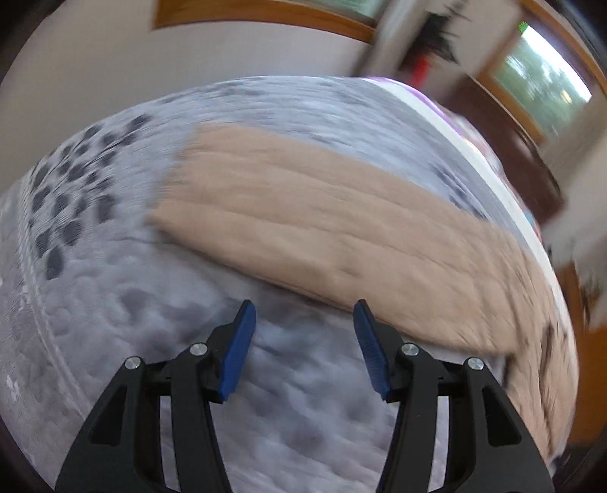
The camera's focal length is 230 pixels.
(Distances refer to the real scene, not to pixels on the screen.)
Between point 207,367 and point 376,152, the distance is 277 millimetres.
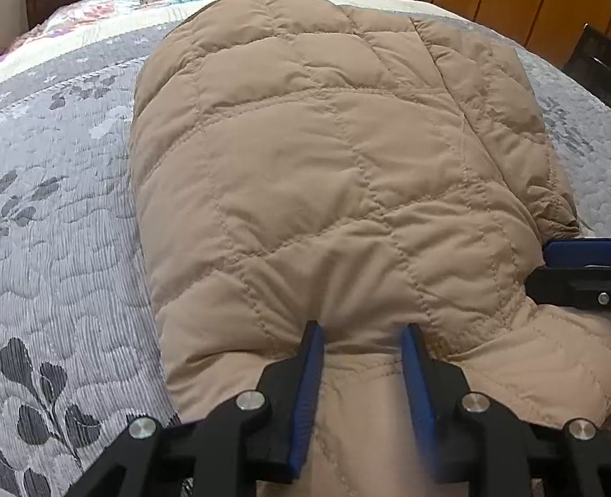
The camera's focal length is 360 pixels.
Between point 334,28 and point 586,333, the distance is 201 millimetres.
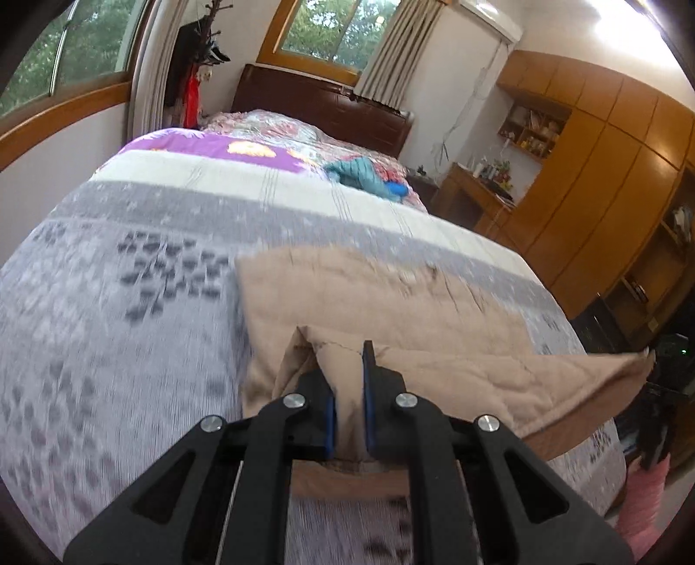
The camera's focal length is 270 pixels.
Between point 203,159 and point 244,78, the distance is 2148 millimetres.
